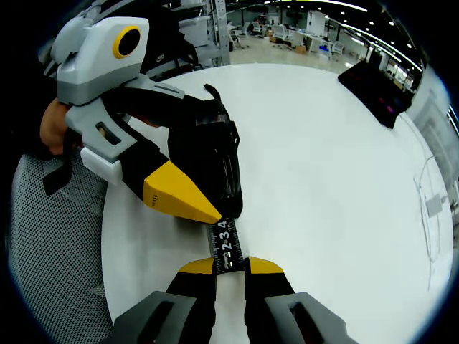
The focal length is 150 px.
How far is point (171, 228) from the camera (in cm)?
14.3
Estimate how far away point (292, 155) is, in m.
0.170
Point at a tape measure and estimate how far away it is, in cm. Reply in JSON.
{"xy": [225, 247], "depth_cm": 10.7}
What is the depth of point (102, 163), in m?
0.069
